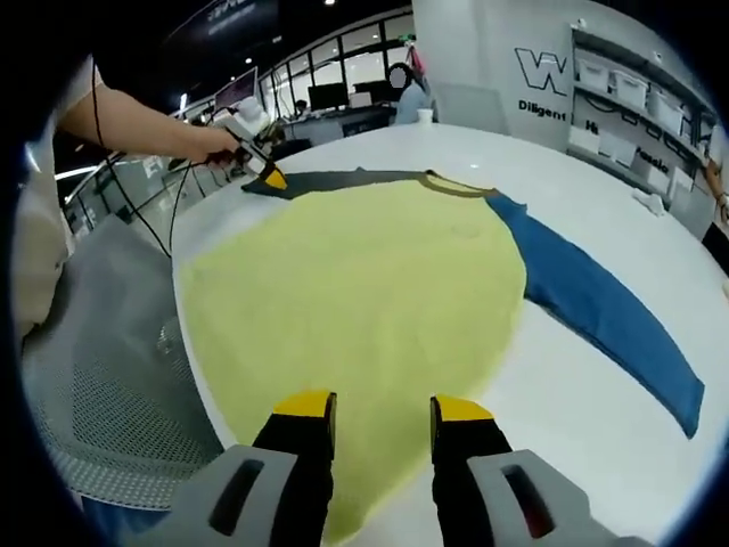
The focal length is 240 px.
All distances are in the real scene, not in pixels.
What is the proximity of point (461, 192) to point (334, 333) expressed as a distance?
284mm

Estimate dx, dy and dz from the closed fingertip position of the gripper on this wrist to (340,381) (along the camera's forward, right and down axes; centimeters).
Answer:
(2.4, -3.6, 0.8)

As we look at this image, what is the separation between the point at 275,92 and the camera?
13.552ft

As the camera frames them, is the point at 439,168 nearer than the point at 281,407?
No

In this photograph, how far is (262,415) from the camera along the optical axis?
0.446 feet

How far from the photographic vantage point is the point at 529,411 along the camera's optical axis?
0.119 m

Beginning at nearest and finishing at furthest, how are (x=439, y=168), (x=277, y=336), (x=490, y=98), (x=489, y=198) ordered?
1. (x=277, y=336)
2. (x=489, y=198)
3. (x=439, y=168)
4. (x=490, y=98)

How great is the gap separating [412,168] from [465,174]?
0.105 m

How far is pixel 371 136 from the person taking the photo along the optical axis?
754 mm

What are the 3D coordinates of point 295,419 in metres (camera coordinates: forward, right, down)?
(0.078, -0.031, 0.051)

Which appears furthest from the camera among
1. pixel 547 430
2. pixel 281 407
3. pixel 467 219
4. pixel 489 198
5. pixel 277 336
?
pixel 489 198

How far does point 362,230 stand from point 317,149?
22.82 inches

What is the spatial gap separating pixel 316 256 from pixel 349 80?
4.727m

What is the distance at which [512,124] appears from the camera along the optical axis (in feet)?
5.926

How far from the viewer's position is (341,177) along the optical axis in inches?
16.87

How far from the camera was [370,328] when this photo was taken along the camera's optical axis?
0.586 feet

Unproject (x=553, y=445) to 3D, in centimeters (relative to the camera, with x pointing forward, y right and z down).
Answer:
(9.8, 11.3, 10.2)

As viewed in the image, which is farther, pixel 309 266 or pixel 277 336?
pixel 309 266

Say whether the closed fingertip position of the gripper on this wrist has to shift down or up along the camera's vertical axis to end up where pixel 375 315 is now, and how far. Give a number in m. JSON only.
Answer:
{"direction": "up", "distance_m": 0.033}

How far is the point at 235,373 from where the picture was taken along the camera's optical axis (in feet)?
0.524

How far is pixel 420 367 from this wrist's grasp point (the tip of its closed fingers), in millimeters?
30

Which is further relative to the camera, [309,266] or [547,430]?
[309,266]

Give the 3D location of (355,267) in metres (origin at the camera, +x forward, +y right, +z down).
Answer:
(0.228, -0.020, -0.018)

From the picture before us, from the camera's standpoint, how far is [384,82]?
2537mm

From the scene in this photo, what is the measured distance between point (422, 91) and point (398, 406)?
2335 millimetres

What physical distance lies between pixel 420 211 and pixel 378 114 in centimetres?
240.3

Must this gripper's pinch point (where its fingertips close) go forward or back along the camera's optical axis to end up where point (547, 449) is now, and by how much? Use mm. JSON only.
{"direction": "back", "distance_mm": 30}
